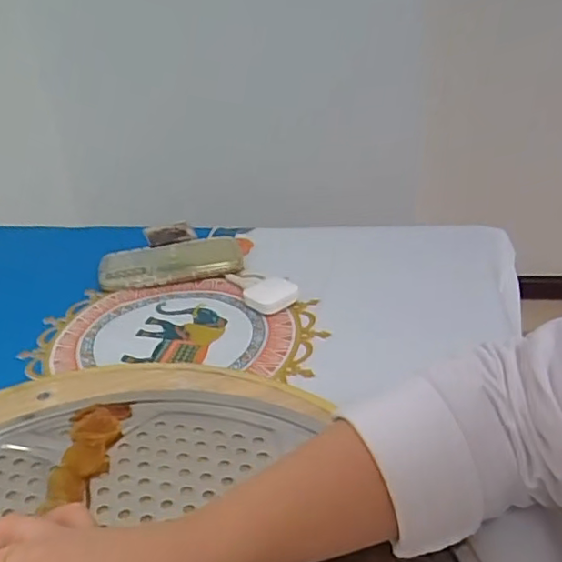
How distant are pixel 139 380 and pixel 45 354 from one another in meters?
0.12

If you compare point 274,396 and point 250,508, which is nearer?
point 250,508

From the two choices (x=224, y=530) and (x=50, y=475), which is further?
(x=50, y=475)

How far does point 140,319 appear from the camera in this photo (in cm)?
61.9

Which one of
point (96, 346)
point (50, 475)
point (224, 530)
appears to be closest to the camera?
point (224, 530)

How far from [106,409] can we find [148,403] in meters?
0.03

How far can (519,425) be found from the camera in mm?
350

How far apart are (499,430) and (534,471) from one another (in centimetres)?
2.9

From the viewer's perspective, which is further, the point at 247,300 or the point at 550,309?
the point at 550,309

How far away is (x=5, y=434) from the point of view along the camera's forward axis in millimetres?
471

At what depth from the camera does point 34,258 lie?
0.75 m

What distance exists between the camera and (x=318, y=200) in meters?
1.07

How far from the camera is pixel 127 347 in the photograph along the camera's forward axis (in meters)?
0.58

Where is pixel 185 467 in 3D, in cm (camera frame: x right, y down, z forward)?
(-6.9, 13.4, 42.8)

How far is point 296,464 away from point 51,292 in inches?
19.06

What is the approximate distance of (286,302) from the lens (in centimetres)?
60.8

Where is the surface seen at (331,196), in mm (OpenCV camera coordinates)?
(89, -149, 1075)

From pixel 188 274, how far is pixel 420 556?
1.351 feet

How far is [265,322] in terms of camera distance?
23.41 inches

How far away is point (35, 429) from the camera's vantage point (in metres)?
0.47

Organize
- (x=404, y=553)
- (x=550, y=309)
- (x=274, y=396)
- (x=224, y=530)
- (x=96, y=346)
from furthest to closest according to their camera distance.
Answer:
(x=550, y=309) > (x=96, y=346) > (x=274, y=396) > (x=404, y=553) > (x=224, y=530)

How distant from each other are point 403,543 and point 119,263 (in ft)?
1.51

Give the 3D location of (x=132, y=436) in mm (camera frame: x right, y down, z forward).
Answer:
(-115, 120, 459)
